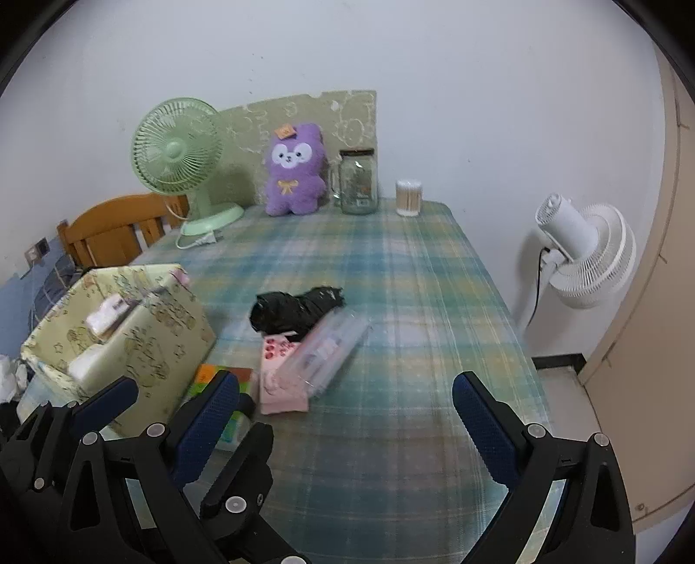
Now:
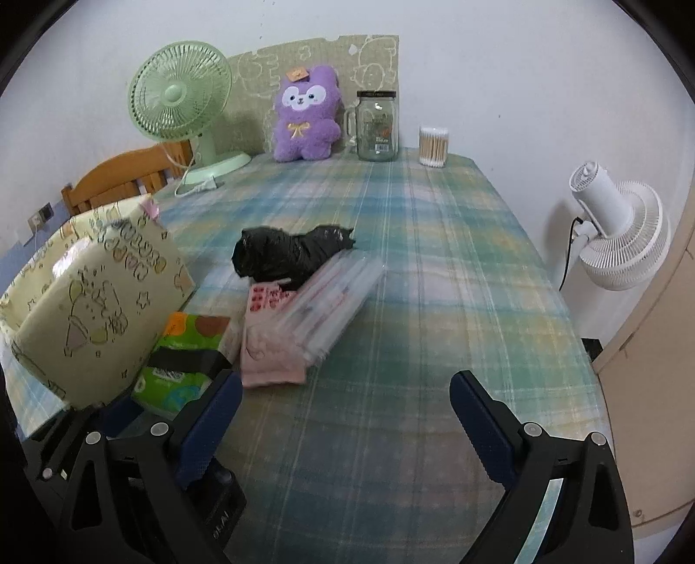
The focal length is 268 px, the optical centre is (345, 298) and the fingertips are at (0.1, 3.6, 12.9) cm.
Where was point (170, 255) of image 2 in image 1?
[197, 314]
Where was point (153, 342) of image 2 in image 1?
[187, 384]
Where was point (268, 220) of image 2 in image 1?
[269, 278]
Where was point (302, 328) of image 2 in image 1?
[307, 371]
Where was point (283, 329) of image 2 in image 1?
[292, 371]
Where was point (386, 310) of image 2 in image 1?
[370, 353]
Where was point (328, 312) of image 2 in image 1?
[326, 358]
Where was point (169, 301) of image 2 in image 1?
[197, 351]
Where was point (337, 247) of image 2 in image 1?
[330, 305]
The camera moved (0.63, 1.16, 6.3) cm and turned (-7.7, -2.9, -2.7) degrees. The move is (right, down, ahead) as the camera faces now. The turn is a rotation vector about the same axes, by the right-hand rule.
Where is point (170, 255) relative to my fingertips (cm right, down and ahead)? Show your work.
Same point in image 1: (197, 314)
Lens distortion: too large to triangulate
Depth: about 17.8 cm
Right of the camera: about -14.0 cm
Down from the camera: about -3.4 cm
From the fingertips = (right, down, depth) - fingertips = (-14.0, -3.4, 17.8) - (0.1, 3.6, 12.9) = (-14.1, -7.0, 4.9) cm
Between the fingers? no
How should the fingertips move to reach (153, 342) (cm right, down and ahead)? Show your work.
Same point in image 1: (187, 384)
Lens distortion: too large to triangulate
Depth: about 16.8 cm
Right of the camera: about -15.1 cm
Down from the camera: about 3.5 cm
From the fingertips = (right, down, depth) - fingertips = (-15.1, 3.5, 16.8) - (0.1, 3.6, 12.9) = (-15.2, -0.1, 3.9) cm
Between the fingers? no
